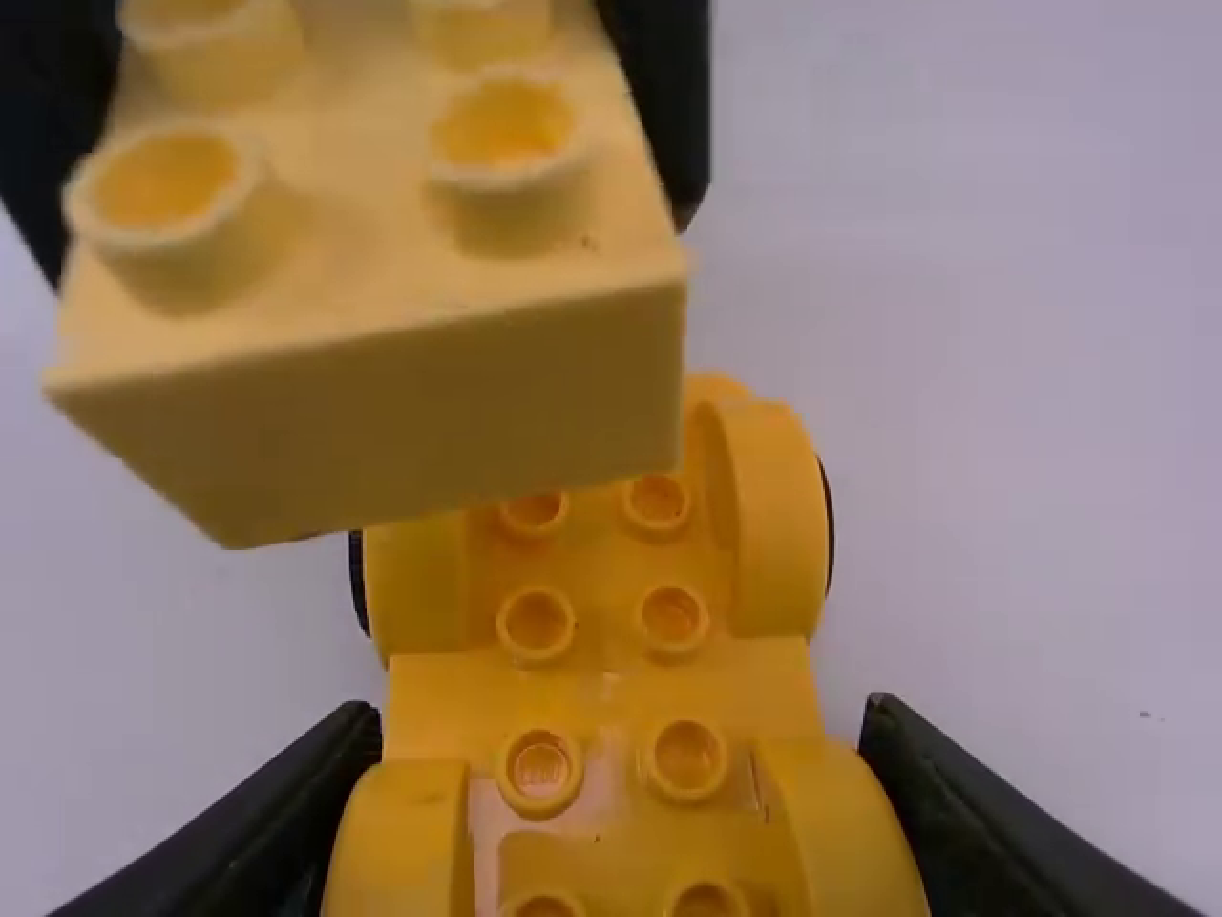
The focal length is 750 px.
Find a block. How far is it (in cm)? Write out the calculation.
Pixel: (375, 277)
Opposite edges: (65, 274), (686, 274)
Apparent size = 686 - 65 = 621 px
Real size ≈ 3.4 cm
Distance = focal length * real size / apparent size = 750 * 3.4 / 621 = 4.1 cm
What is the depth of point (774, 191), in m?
0.18
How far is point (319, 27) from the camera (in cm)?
5.0
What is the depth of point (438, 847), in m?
0.07
